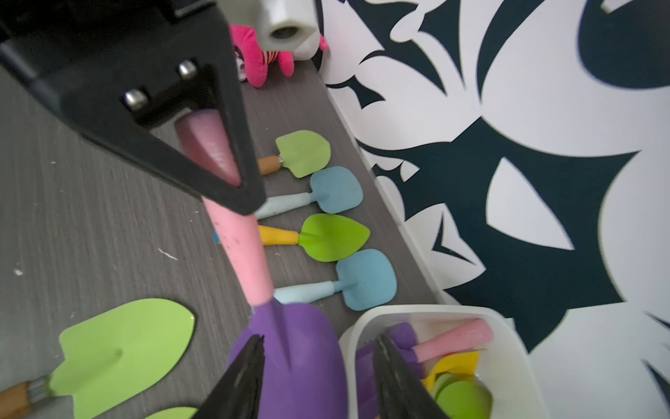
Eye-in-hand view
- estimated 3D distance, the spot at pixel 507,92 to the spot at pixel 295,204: 0.283 m
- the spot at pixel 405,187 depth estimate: 0.412 m
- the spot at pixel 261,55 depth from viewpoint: 0.385 m
